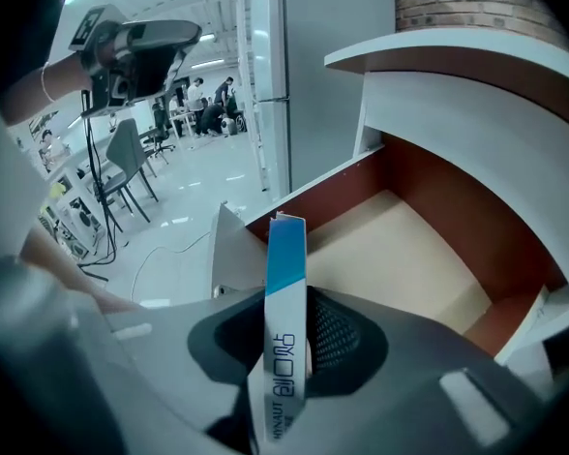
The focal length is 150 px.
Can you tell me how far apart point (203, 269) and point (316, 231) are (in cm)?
73.5

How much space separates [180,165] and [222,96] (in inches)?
107.67

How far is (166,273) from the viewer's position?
0.721 meters

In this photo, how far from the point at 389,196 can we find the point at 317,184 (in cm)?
13.6

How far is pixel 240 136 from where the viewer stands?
2675 millimetres

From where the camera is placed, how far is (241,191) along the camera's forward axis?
1.246m

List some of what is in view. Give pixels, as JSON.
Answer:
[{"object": "slim white-and-blue cardboard box", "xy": [284, 343]}]

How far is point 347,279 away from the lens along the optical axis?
18.7 cm

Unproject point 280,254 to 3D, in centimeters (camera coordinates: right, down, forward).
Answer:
(-0.3, 1.7, 9.5)

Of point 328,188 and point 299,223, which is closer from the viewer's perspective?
point 299,223

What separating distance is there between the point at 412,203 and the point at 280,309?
23.8 cm

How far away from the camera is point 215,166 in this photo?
5.495ft

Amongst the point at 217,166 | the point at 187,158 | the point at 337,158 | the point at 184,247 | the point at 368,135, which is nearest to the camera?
the point at 368,135

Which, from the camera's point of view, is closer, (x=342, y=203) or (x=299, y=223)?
(x=299, y=223)

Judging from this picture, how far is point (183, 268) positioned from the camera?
29.45 inches

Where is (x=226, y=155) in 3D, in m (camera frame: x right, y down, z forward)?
(-0.861, -1.047, 1.934)

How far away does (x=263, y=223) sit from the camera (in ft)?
0.734

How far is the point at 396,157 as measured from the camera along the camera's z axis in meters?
0.162
